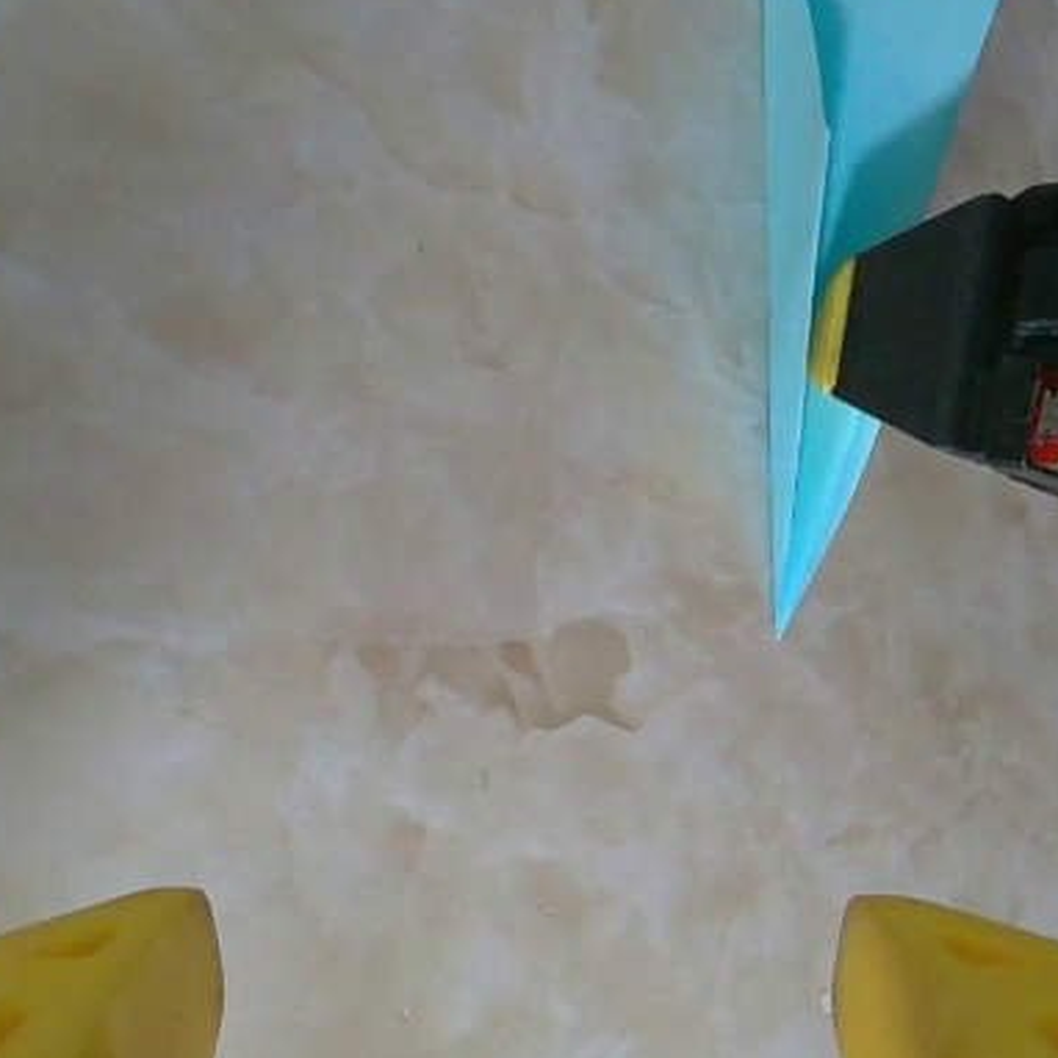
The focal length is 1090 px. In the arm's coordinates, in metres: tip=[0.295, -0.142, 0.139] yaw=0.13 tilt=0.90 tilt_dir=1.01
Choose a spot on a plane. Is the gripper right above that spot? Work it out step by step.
Plane: pixel (884, 42)
Where the gripper would land: (78, 847)
Error right in the picture ≈ 0.195 m
Error up in the picture ≈ 0.222 m
Picture right, in the arm's axes = (cos(yaw), sin(yaw)) = (cos(0.13), sin(0.13)) = (0.992, 0.130)
Picture up, in the arm's axes = (-sin(yaw), cos(yaw)) = (-0.130, 0.992)
Move = error right * picture right + error up * picture up = 0.195 * (0.992, 0.130) + 0.222 * (-0.130, 0.992) = (0.165, 0.246) m
New position = tip + move = (0.295, -0.142) + (0.165, 0.246) = (0.460, 0.104) m
Distance to move = sqrt(0.165^2 + 0.246^2) = 0.296 m
Lined up (within 0.02 m)? 0.296 >= 0.02, so no
